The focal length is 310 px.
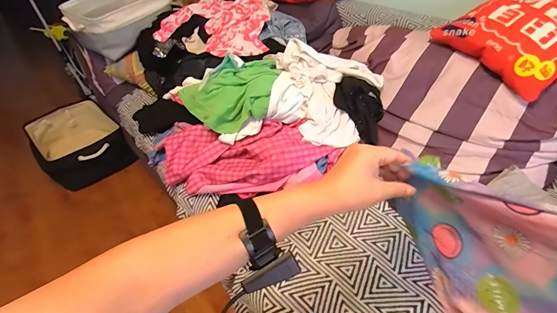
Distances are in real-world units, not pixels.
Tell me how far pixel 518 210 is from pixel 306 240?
21.61 inches

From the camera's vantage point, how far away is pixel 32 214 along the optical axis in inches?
61.00

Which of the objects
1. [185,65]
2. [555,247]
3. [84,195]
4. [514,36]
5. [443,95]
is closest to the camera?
[555,247]

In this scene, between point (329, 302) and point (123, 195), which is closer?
point (329, 302)

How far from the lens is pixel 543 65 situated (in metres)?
0.75

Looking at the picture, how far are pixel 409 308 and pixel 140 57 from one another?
1.35 meters

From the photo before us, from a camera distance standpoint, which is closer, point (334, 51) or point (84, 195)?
point (334, 51)

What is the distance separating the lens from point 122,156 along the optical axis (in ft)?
5.14

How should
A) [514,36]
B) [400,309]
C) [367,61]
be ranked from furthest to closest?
[367,61] → [514,36] → [400,309]

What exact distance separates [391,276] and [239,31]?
1006 mm

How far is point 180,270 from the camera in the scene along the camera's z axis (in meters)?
0.32

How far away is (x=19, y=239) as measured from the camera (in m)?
1.57

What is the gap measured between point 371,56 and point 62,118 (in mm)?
1614

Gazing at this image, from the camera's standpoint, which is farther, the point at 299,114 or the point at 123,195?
the point at 123,195

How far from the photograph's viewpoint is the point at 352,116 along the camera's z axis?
979 mm

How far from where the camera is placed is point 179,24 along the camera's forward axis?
1347mm

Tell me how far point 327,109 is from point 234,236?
68.3 cm

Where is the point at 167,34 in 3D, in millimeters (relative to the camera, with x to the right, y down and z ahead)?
(-477, -532, 1362)

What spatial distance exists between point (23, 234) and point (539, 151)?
6.899ft

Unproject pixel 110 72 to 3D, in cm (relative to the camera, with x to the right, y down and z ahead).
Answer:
(-73.1, -37.0, 139.2)

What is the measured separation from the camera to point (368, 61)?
41.78 inches

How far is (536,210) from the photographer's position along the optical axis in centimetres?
30.6

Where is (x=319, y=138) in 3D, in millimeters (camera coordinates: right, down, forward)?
(128, -56, 952)
